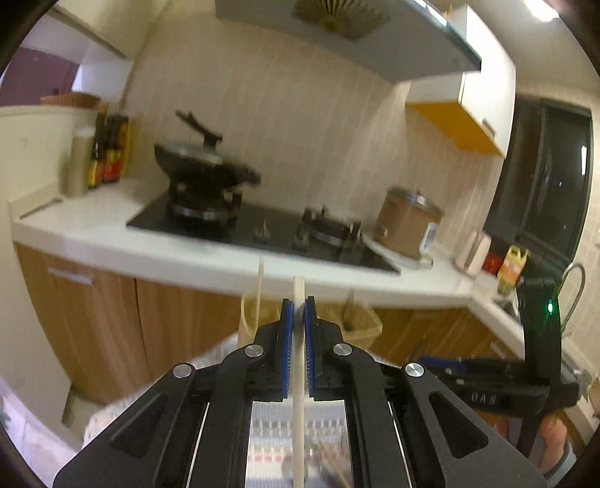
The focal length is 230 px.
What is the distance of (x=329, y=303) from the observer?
0.338 meters

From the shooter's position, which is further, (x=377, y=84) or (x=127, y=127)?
(x=377, y=84)

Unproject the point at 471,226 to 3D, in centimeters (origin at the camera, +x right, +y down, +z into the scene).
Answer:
(107.2, -13.4, 114.5)

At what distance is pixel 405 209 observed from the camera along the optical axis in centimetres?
80.9

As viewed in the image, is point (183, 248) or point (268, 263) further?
point (268, 263)

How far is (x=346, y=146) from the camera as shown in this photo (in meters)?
0.954

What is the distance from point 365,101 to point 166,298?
107.2 cm

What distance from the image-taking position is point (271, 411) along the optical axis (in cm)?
27.6

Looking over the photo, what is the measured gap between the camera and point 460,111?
2.232ft

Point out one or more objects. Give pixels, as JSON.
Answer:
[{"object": "pale wooden chopstick", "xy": [299, 379]}]

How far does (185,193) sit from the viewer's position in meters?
0.592

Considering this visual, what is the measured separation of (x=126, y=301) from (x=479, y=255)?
4.596 ft

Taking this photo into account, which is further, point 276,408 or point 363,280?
point 363,280

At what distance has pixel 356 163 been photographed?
39.42 inches

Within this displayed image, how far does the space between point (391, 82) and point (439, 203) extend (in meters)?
0.788

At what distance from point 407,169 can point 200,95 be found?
1.052 m

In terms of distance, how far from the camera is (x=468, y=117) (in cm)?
69.2

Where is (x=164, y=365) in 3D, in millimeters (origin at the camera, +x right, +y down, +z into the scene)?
(-354, 306, 469)
